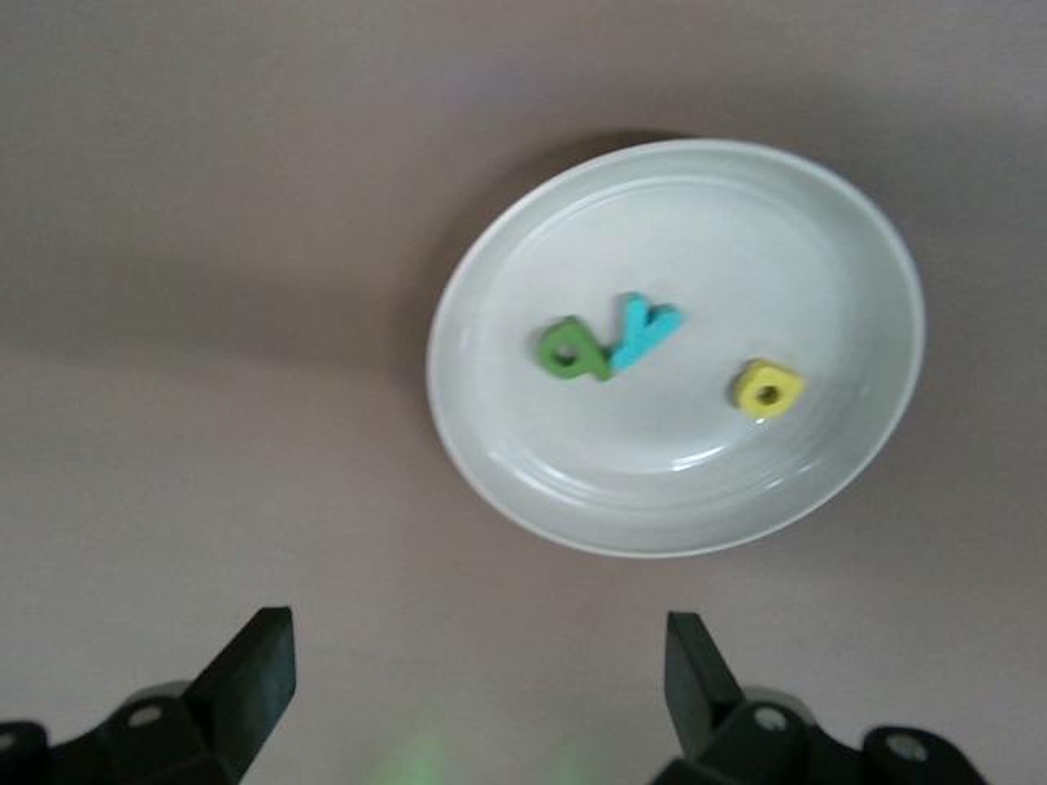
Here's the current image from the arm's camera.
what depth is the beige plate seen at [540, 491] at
12.2 in
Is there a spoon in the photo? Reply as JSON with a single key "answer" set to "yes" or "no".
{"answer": "no"}
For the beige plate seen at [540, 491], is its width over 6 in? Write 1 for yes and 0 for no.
1
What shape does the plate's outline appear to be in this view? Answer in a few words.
A rounded oval
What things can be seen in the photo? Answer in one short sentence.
A white plate holding small green, blue and yellow letter-shaped pieces sits on a plain surface, with two black gripper fingers at the bottom edge.
